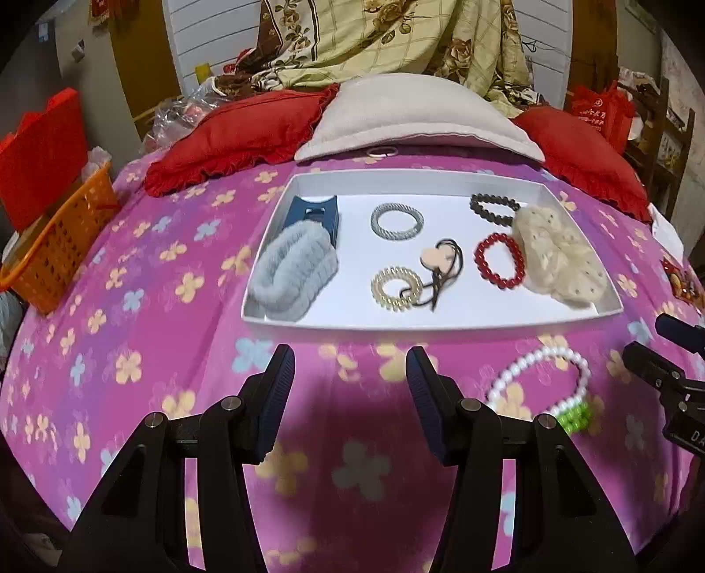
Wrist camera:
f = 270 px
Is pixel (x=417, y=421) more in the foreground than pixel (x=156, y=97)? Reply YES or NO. YES.
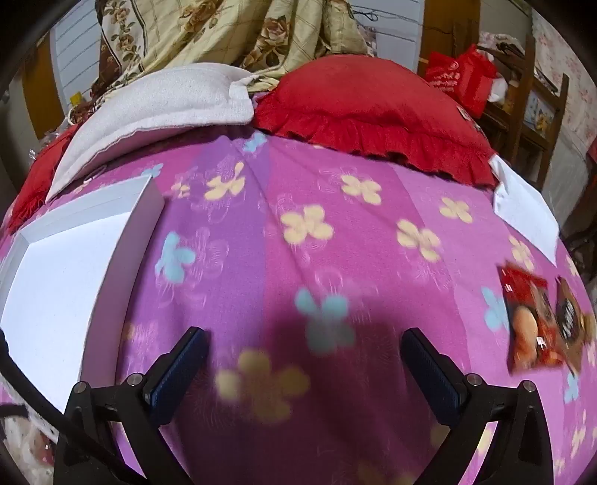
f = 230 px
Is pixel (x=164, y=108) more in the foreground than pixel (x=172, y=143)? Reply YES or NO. YES.
